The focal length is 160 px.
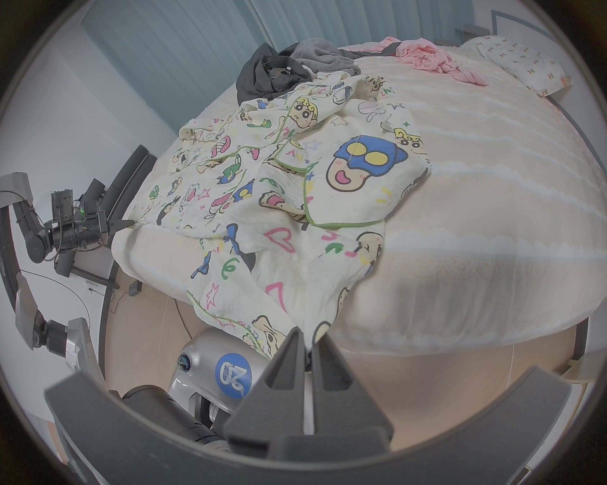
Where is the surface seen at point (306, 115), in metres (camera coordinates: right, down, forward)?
(0.004, -0.162, 0.175)

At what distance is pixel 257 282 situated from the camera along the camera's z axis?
0.104 metres

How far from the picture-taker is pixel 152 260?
21.6 cm

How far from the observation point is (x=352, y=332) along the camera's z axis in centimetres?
10.8

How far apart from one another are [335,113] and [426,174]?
0.489ft

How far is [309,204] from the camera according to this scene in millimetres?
117

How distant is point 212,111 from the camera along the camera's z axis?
55.0cm

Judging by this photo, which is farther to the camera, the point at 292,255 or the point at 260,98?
the point at 260,98

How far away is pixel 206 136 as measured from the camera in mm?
322

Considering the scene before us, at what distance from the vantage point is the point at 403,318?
0.309ft

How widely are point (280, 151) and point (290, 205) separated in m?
0.074

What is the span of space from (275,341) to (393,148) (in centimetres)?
16.2

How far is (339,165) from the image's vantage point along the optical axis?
0.113m

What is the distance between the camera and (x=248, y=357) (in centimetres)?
27.9

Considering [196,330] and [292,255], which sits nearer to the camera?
[292,255]

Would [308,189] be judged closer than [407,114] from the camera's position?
Yes

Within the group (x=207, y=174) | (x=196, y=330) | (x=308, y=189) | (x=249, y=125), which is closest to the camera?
(x=308, y=189)

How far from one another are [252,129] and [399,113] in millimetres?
232

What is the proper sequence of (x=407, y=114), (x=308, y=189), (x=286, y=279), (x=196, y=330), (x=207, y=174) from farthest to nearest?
(x=196, y=330)
(x=207, y=174)
(x=407, y=114)
(x=308, y=189)
(x=286, y=279)

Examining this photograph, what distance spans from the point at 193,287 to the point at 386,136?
10.09 inches

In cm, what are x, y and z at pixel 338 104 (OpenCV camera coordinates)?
(4.6, -17.9, 17.0)

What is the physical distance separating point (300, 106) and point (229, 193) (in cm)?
14.1

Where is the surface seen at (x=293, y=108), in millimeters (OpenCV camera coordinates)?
(-13, -169, 171)
